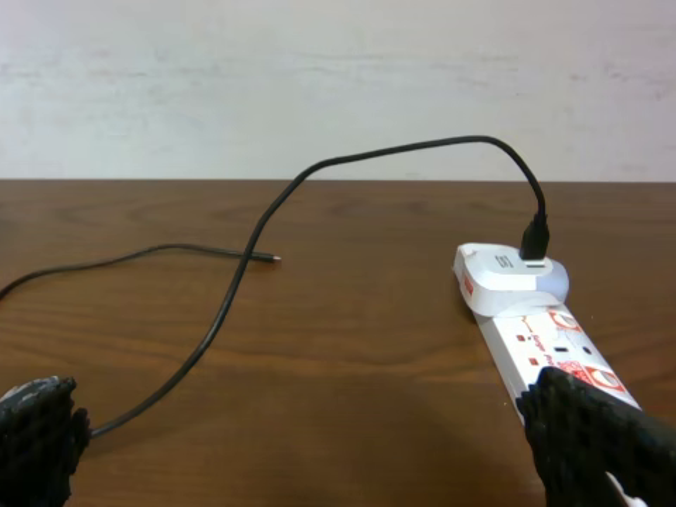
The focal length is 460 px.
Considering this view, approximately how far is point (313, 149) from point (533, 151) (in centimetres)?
27.7

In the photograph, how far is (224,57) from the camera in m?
0.53

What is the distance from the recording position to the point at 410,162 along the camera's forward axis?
0.61 metres

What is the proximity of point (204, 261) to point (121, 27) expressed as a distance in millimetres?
307

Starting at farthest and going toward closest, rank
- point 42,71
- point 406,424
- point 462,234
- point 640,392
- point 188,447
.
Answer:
point 42,71, point 462,234, point 640,392, point 406,424, point 188,447

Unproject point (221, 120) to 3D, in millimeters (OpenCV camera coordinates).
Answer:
(-148, -168, 565)

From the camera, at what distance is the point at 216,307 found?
0.38 meters

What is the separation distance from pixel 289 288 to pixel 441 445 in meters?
0.18

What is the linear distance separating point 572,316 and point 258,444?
24.6cm

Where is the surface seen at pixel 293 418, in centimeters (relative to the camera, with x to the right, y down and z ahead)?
(-2.9, 10.4, 28.7)

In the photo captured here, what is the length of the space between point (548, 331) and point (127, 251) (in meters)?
0.38

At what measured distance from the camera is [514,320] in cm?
34.8

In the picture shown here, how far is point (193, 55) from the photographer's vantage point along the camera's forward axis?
524mm

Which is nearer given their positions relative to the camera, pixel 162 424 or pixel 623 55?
pixel 162 424

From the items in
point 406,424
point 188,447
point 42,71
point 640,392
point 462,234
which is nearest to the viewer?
point 188,447

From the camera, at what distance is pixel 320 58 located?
0.53 meters

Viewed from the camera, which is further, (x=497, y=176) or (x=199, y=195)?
(x=497, y=176)

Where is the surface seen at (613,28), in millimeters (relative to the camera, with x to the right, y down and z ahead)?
(301, -247, 533)

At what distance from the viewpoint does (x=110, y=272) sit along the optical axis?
413mm

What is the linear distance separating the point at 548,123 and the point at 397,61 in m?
0.20

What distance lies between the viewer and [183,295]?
0.39 metres

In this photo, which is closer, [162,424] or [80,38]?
[162,424]

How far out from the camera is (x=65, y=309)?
367 mm
